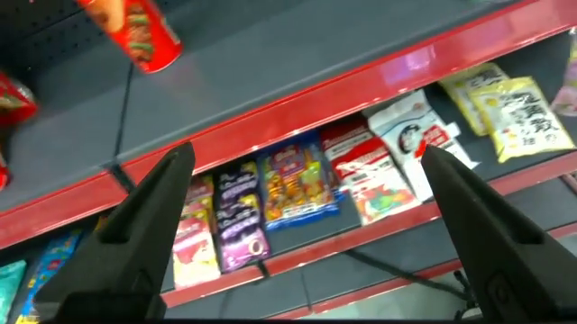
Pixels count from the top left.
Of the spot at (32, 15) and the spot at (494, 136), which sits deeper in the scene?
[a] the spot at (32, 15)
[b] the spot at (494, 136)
[b]
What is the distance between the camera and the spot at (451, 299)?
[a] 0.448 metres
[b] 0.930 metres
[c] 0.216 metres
[b]
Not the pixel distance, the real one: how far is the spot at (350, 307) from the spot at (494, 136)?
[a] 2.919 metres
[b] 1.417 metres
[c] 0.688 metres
[c]
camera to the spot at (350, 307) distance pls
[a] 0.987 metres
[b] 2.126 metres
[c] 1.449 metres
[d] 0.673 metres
[a]
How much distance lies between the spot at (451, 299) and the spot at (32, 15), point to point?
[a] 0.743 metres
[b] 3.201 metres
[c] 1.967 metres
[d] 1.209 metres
[d]
